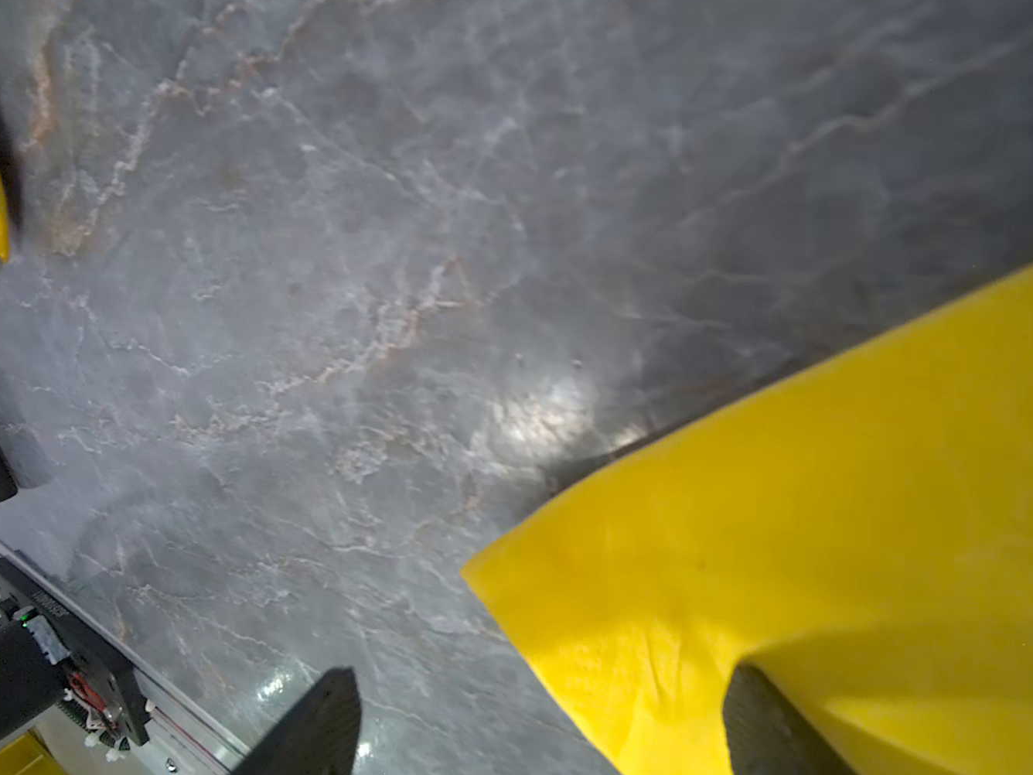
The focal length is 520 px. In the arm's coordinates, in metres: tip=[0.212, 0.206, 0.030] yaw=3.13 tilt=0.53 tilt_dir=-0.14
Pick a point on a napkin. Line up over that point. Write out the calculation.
Napkin: pixel (996, 516)
Where the gripper would land: (570, 641)
Gap right in the picture ~ 0.056 m
Gap up in the picture ~ 0.046 m
Picture right, in the arm's axes = (cos(yaw), sin(yaw)) = (cos(3.13), sin(3.13)) = (-1.000, 0.012)
Picture up, in the arm's axes = (-sin(yaw), cos(yaw)) = (-0.012, -1.000)
Move = gap right * picture right + gap up * picture up = 0.056 * (-1.000, 0.012) + 0.046 * (-0.012, -1.000) = (-0.057, -0.045) m
Target = tip + move = (0.212, 0.206) + (-0.057, -0.045) = (0.155, 0.161) m
Distance to move = sqrt((-0.057)**2 + (-0.045)**2) = 0.073 m
Lined up before moving (within 0.02 m)? 0.073 >= 0.02, so no
